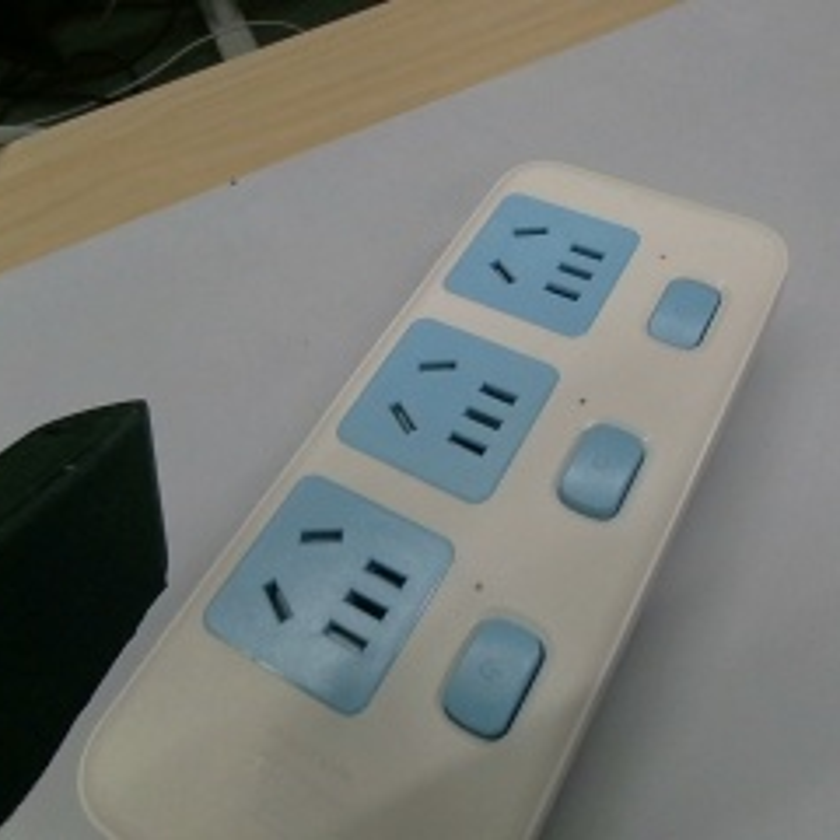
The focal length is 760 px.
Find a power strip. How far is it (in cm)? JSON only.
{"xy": [358, 694], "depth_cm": 12.2}
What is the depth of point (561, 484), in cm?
13.8
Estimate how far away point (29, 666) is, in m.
0.069
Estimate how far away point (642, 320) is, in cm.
15.7
